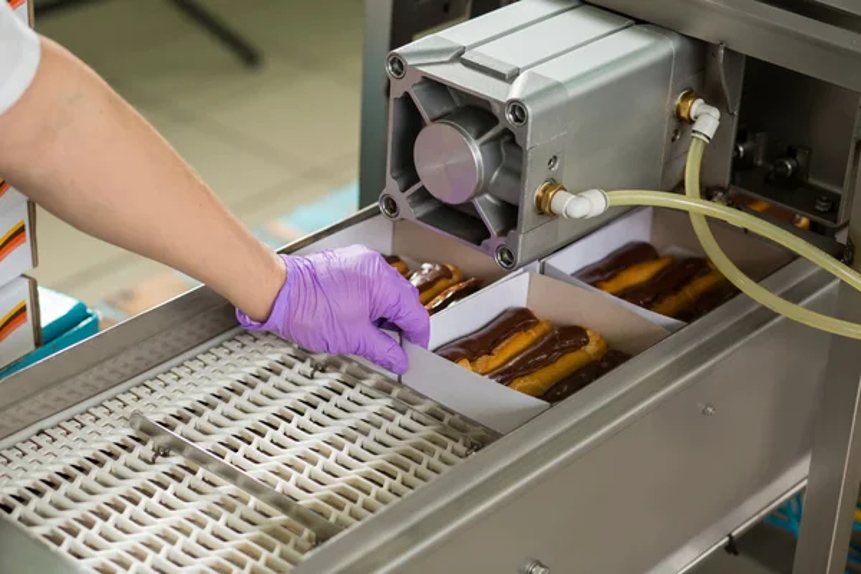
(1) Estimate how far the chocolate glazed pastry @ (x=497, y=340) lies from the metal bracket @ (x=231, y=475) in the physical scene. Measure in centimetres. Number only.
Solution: 27.7
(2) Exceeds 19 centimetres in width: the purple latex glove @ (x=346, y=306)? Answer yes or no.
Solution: No.
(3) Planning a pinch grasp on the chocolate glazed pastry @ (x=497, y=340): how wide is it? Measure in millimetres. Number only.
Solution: 34
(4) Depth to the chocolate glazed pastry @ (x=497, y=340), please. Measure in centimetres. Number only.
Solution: 163.8
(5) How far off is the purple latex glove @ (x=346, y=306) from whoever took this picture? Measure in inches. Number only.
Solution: 62.0
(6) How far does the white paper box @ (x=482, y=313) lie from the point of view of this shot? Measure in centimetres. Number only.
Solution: 165.5
